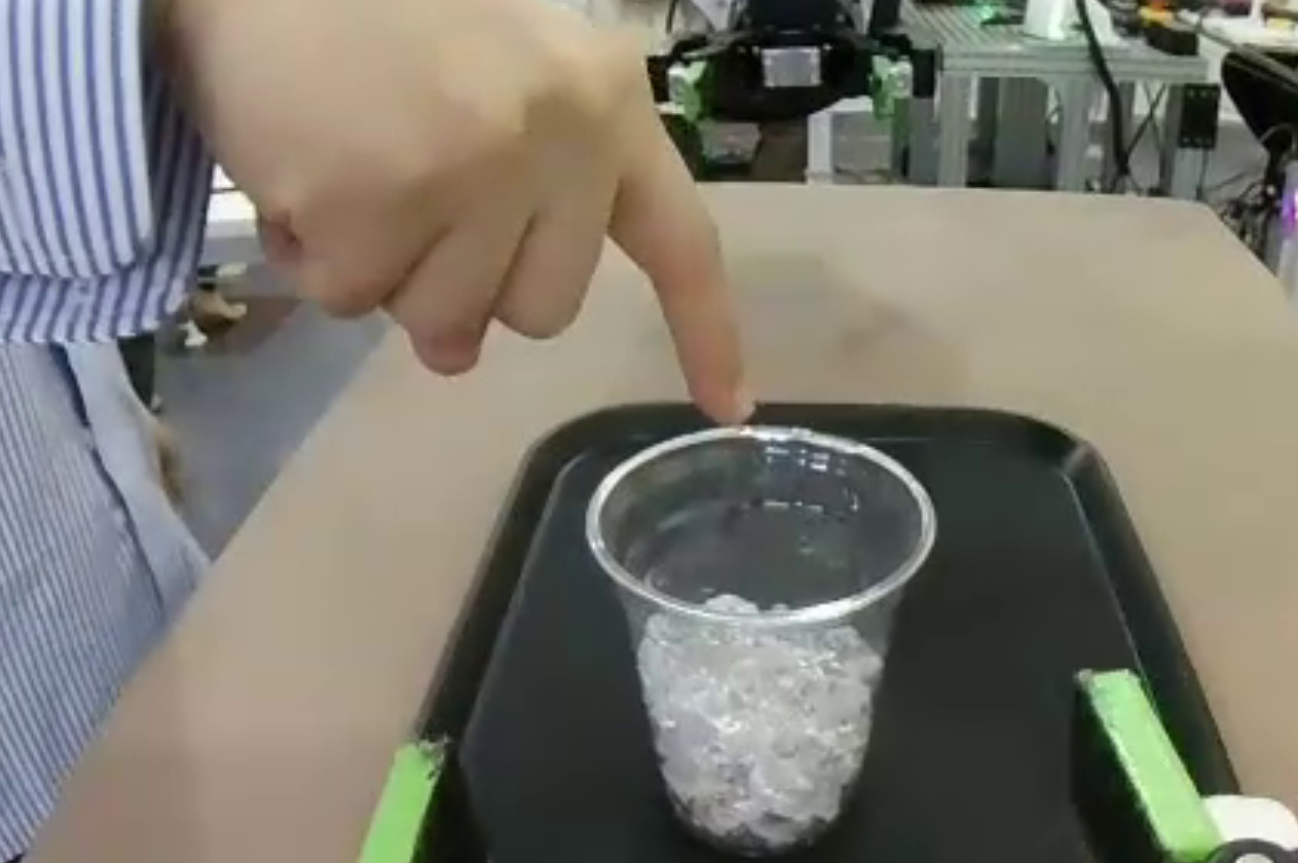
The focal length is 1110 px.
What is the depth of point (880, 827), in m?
0.335
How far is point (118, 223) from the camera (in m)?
0.176
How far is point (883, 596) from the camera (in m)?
0.267
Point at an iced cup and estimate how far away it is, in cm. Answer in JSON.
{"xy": [759, 624], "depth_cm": 26.5}
